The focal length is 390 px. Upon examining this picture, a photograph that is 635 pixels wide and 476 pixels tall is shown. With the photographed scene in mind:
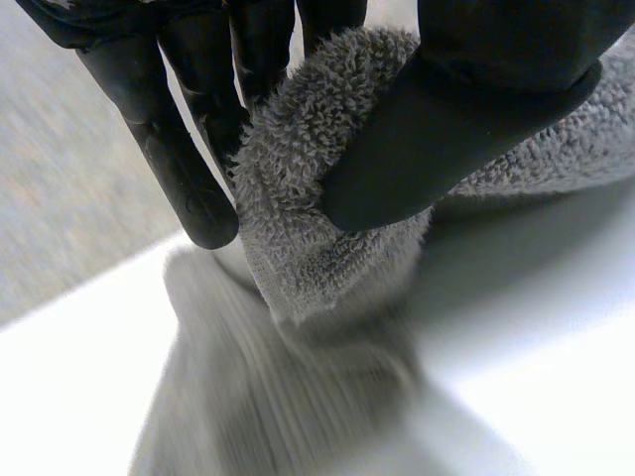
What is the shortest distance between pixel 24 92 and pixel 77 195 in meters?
0.14

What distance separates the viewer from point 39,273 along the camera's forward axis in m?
0.54

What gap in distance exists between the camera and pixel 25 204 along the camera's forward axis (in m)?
0.52

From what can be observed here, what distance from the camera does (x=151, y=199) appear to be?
22.95 inches

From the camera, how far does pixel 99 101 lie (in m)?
0.53

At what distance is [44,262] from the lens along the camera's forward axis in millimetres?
541

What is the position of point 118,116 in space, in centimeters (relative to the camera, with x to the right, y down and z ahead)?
(-28.1, -17.6, 54.4)

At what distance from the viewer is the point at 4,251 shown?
0.52 meters

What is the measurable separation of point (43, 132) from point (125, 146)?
0.324 feet

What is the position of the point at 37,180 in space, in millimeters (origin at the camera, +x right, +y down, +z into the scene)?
(-378, -81, 519)

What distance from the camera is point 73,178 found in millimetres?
536

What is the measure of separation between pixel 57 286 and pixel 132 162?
0.21 meters

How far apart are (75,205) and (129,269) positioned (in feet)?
0.39

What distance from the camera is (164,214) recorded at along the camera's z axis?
1.952 feet

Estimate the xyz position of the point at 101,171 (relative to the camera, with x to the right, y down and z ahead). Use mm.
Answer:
(-307, -100, 548)

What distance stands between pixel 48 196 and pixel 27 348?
0.21 m

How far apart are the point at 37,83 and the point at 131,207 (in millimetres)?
192

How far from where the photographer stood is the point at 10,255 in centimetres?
52.3
